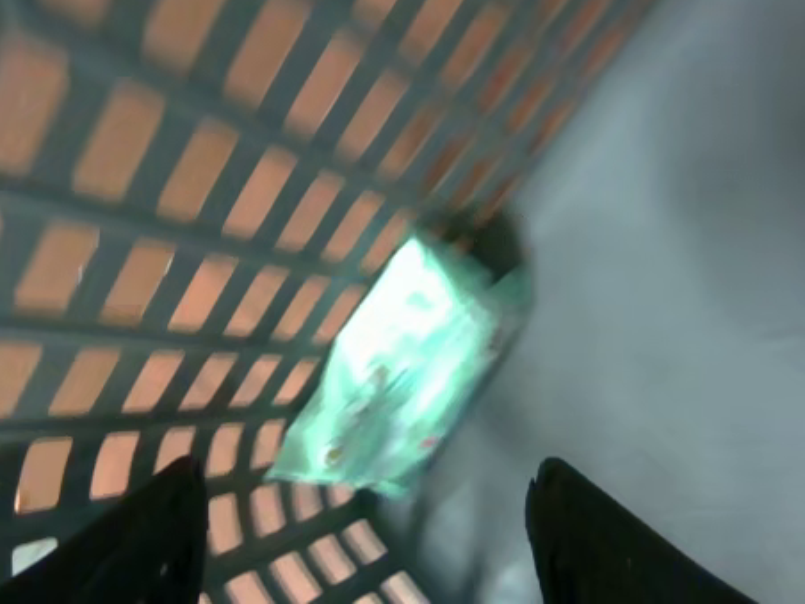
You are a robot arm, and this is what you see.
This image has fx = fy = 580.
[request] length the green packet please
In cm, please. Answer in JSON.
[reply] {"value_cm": 11.0}
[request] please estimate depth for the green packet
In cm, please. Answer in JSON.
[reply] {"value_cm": 22.9}
